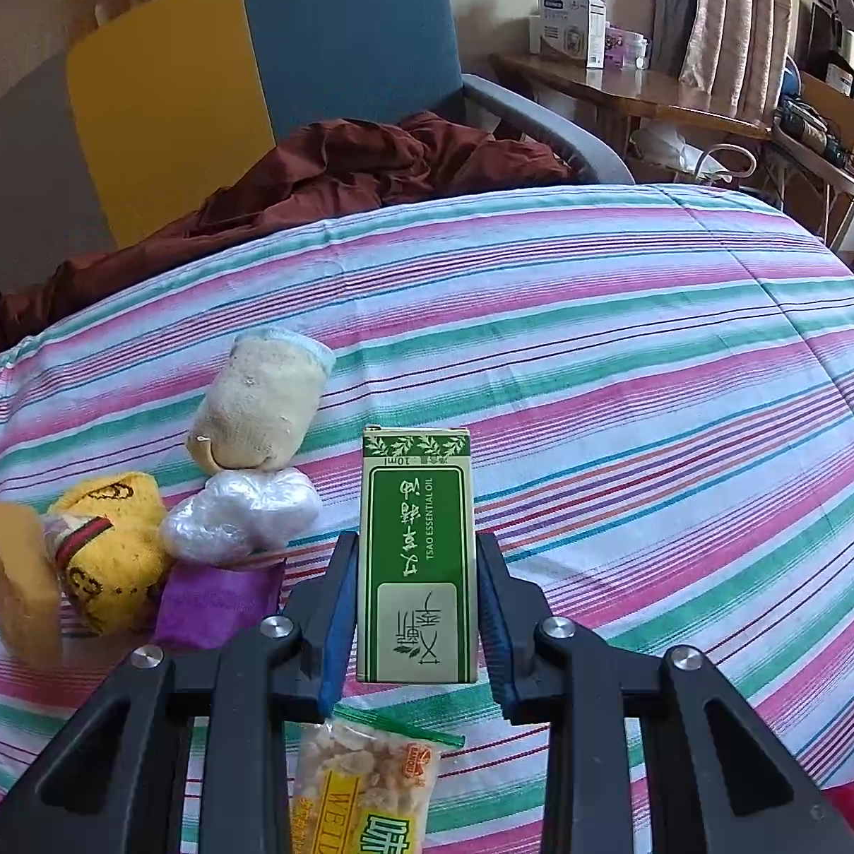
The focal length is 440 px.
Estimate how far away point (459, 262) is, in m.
0.284
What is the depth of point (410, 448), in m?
0.116
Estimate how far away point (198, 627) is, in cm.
13.3
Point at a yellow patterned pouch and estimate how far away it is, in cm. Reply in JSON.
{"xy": [114, 551], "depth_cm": 14.0}
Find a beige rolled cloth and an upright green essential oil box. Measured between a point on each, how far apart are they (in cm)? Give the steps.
Beige rolled cloth: pixel (263, 410), depth ≈ 18.0 cm
Upright green essential oil box: pixel (414, 558), depth ≈ 10.3 cm
Difference in the image plane ≈ 7.7 cm
Depth difference = 18.0 - 10.3 = 7.7 cm
Total distance = sqrt(difference in the image plane^2 + depth difference^2) = sqrt(7.7^2 + 7.7^2) = 10.9 cm
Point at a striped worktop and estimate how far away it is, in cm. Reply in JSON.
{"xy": [672, 374], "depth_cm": 22.0}
